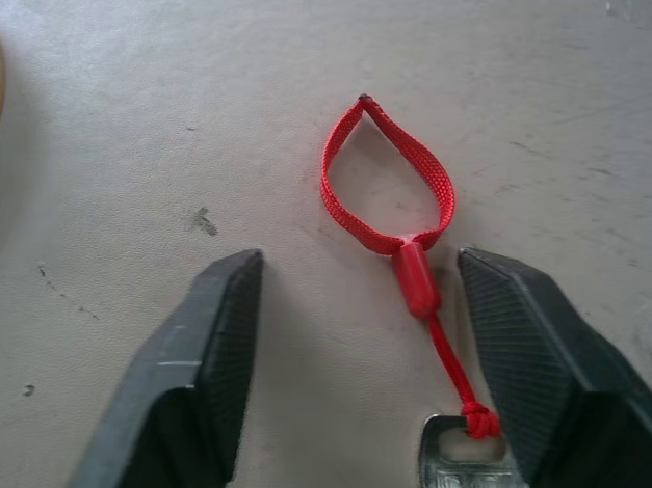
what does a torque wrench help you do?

it lets you tighten a bolt or nut to a set amount of torque.

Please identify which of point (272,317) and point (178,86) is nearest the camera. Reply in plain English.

Of point (272,317) and point (178,86), the one in front from the camera's view is point (272,317).

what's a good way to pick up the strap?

close gently on the stiff tube below the loop, since the fabric and cord can flop around.

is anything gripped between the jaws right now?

no, nothing's gripped

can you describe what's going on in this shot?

two dark ridged gripper jaws are open over a scuffed grey surface. a red looped strap with a cord lies there, tied to a dark flat piece that's partly cut off at the bottom. a bit of something tan also peeks in at the left edge.

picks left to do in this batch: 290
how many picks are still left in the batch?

there are 290 picks left in the batch.

